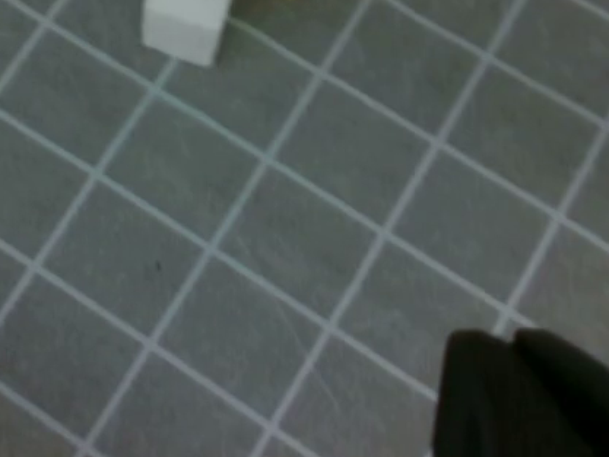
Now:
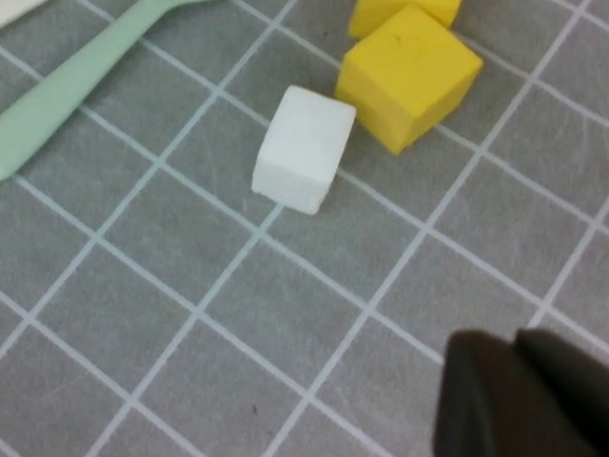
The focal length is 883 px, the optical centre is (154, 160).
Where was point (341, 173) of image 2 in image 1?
[233, 20]
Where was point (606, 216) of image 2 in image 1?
[498, 48]
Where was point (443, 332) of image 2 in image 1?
[341, 176]
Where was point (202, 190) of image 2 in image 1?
[92, 48]
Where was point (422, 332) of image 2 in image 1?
[320, 176]
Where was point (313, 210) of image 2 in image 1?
[207, 62]
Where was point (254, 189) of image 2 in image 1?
[146, 43]
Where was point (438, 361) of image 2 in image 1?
[334, 201]
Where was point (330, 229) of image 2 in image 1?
[225, 80]
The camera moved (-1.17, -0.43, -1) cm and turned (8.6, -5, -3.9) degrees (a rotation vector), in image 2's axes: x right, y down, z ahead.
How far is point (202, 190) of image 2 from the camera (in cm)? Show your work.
Match in image 1: (92, 48)
Lens distortion: small
Corrected for the turn = (92, 48) rotated by (-8.6, 5, 3.9) degrees = (173, 180)
Parallax in x = 173 - 202 = -29 px
Pixels from centre = 173 - 154 = 19 px
Depth = (focal length * move right - pixels from centre * move ahead) / parallax = (883 * (-1.17) - 19 * (-1)) / (-29) = (-1033.11 - (-19)) / (-29) = -1014.11 / (-29) = 35.0 cm
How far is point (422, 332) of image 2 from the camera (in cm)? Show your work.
Match in image 1: (320, 176)
Lens distortion: small
Corrected for the turn = (320, 176) rotated by (-8.6, 5, 3.9) degrees = (398, 326)
Parallax in x = 398 - 422 = -24 px
Pixels from centre = 398 - 154 = 244 px
Depth = (focal length * move right - pixels from centre * move ahead) / parallax = (883 * (-1.17) - 244 * (-1)) / (-24) = (-1033.11 - (-244)) / (-24) = -789.11 / (-24) = 32.9 cm
